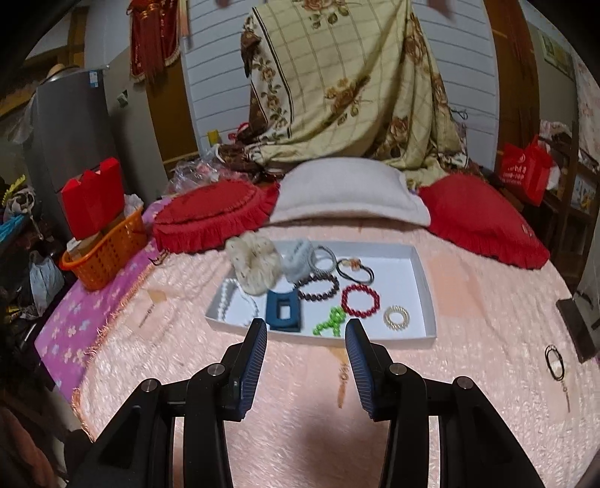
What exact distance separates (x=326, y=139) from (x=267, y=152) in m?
0.26

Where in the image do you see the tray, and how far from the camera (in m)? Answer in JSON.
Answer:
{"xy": [425, 300], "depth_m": 0.324}

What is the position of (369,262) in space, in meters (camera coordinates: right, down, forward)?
(0.128, -0.008, 0.427)

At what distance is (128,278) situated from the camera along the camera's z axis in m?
0.48

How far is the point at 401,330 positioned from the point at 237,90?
1341 mm

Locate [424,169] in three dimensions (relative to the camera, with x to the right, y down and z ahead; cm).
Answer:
(57.3, -45.2, 90.7)

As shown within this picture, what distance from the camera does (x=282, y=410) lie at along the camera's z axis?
0.24 metres

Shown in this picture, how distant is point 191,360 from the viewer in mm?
299

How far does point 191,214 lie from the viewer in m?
0.51

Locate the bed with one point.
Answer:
(500, 369)

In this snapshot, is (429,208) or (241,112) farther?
(241,112)

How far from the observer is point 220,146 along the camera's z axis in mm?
962

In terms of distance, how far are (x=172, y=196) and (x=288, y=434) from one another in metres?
1.09

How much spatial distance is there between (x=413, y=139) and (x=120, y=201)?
1.15 m

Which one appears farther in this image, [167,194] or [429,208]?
[167,194]

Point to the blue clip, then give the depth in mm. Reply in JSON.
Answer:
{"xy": [283, 311], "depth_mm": 359}

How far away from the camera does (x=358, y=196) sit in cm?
49.5

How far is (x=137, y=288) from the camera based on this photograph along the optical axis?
449 mm

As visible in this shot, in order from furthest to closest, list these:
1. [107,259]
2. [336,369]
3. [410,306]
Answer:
[107,259] → [410,306] → [336,369]

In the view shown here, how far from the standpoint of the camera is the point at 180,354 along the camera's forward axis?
0.31 m
